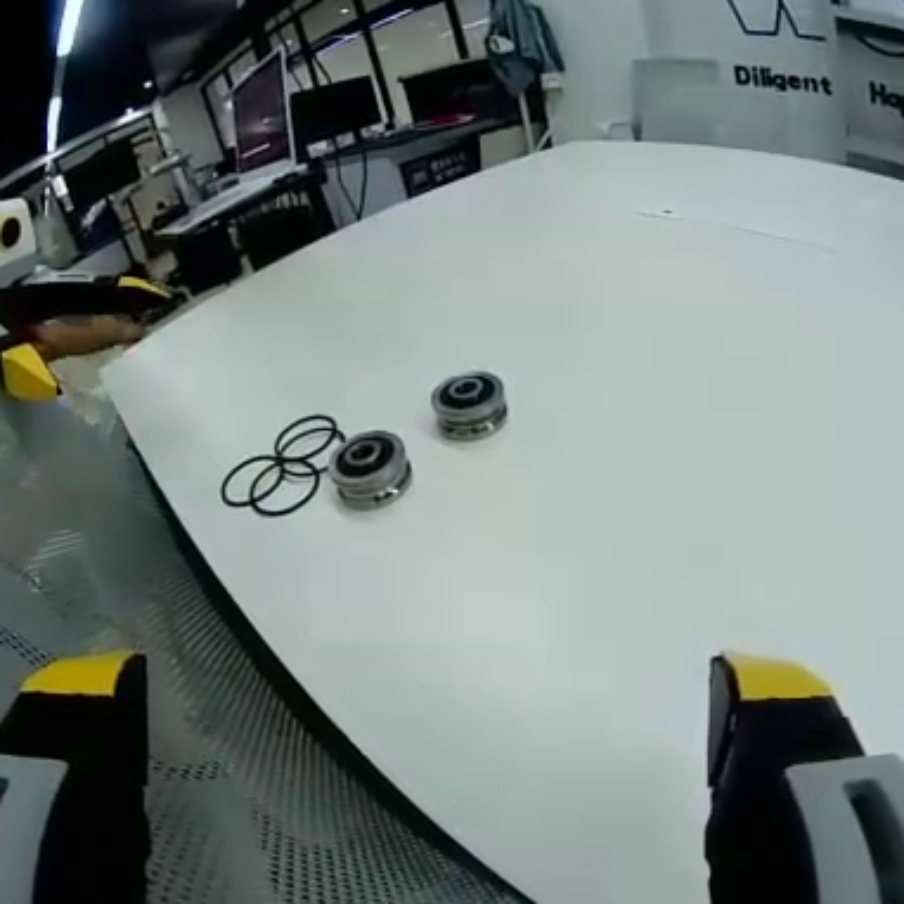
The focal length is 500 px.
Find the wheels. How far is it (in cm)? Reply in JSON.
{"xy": [370, 467], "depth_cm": 25.0}
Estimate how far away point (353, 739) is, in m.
0.157
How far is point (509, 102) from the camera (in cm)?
228.5
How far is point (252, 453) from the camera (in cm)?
32.4
